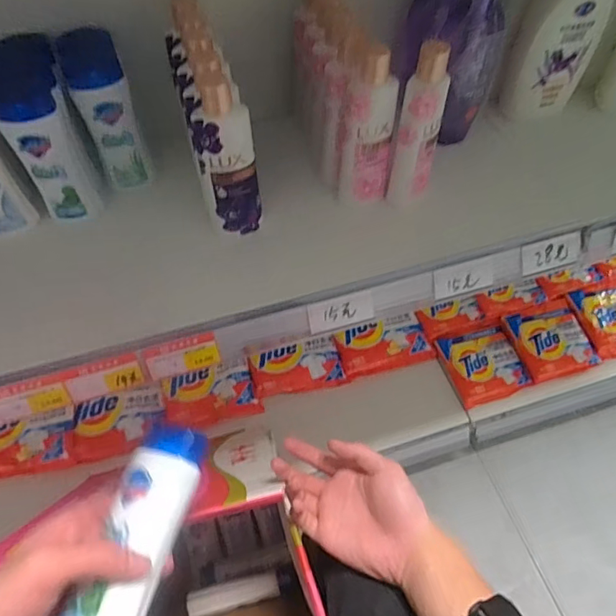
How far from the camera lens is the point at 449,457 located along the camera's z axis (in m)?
1.09

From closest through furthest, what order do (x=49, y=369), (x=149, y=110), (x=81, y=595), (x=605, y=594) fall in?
(x=81, y=595)
(x=49, y=369)
(x=149, y=110)
(x=605, y=594)

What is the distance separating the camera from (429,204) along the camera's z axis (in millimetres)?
904

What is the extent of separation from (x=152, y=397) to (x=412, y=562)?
698 mm

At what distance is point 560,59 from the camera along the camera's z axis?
62.6 cm

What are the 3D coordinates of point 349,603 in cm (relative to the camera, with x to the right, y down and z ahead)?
(3.6, 25.7, 42.7)

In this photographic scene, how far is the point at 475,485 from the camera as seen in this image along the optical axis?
106.5 cm

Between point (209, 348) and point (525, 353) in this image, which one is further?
point (525, 353)

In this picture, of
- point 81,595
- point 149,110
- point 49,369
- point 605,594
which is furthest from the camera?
point 605,594

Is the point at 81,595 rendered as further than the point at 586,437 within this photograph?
No

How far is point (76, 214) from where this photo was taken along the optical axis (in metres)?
0.55

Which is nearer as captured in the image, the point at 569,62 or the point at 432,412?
the point at 569,62

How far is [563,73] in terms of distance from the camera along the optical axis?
0.64 metres

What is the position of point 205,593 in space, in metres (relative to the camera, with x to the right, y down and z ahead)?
(-0.151, 0.422, 0.725)

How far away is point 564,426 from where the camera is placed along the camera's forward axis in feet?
3.55

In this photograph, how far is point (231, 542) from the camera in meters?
0.83

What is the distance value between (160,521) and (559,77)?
2.274 ft

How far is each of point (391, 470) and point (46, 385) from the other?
328 millimetres

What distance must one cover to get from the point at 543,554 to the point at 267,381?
2.176ft

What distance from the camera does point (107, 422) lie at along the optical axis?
93.5 cm

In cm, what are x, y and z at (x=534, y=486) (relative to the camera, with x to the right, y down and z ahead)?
(47.8, 37.8, 103.7)

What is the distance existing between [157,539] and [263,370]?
668 millimetres

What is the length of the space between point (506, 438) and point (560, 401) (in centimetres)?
15.4
